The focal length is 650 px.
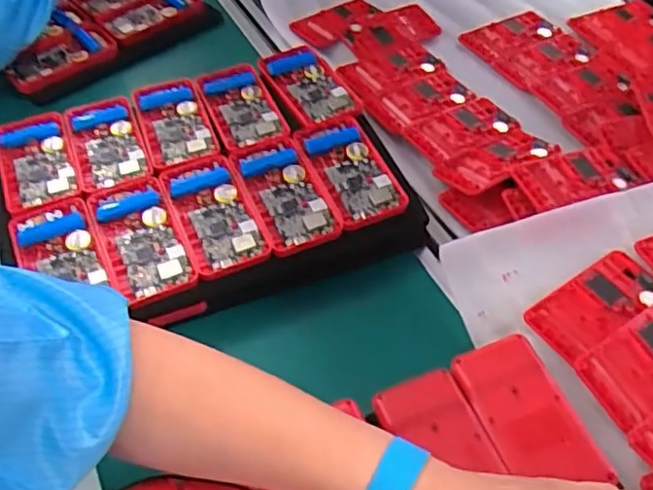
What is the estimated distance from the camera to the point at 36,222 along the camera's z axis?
1.732ft

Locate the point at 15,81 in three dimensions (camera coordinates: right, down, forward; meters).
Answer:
(-0.333, -0.175, 0.691)

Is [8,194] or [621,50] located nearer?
[8,194]

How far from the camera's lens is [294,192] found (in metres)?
0.553

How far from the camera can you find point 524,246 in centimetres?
53.8

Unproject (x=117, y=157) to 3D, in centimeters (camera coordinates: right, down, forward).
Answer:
(-18.7, -7.9, 57.8)

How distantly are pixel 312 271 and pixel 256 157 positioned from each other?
115mm

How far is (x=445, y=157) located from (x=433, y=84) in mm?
109

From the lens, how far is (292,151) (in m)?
0.572

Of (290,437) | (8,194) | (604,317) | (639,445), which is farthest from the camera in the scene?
(8,194)

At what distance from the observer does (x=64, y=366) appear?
0.341 m

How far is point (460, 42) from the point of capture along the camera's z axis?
0.755m

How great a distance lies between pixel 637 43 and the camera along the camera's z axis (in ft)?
2.487

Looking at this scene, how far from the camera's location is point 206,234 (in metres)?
0.525

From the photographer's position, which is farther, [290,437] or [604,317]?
[604,317]

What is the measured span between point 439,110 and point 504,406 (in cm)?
33.4

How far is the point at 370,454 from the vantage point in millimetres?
354

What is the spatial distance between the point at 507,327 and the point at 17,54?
565 millimetres

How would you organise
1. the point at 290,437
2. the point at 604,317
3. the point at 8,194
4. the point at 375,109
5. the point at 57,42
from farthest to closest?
the point at 57,42, the point at 375,109, the point at 8,194, the point at 604,317, the point at 290,437

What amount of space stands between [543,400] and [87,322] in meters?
0.298

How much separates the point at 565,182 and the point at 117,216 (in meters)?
0.392

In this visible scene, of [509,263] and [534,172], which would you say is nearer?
[509,263]

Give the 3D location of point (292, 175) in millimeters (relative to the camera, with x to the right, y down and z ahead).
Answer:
(-29, -60, 561)
